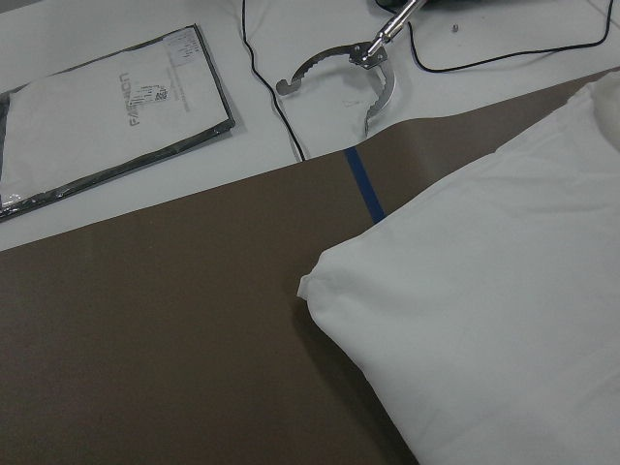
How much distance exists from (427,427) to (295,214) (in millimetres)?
181

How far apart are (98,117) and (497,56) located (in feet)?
1.777

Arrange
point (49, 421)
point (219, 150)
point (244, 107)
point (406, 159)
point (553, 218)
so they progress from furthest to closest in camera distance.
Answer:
point (244, 107) → point (219, 150) → point (406, 159) → point (553, 218) → point (49, 421)

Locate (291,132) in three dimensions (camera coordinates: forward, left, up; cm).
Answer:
(55.9, 2.4, 12.8)

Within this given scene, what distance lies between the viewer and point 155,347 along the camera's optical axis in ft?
1.039

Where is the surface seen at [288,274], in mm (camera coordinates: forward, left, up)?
(333, 16, -29)

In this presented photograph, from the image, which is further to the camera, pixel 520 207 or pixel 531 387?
pixel 520 207

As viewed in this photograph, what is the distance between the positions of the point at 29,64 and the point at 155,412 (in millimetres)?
692

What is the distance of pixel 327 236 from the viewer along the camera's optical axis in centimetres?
34.5

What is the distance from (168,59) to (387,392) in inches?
23.81

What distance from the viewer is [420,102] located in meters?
0.554

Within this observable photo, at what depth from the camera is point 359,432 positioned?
0.877ft

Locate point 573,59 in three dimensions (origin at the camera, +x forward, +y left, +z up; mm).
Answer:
(557, -326, 218)

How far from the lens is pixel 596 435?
245mm

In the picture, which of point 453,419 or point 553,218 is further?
point 553,218

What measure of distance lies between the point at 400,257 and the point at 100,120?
1.637ft

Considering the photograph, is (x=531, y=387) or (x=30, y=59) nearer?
(x=531, y=387)

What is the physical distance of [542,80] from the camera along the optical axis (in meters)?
0.546

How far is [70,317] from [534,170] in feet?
1.218

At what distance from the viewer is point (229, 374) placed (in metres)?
0.298

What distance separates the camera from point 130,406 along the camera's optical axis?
296 millimetres

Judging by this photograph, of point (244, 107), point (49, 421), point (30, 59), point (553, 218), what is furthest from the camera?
point (30, 59)

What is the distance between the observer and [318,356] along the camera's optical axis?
0.974 ft
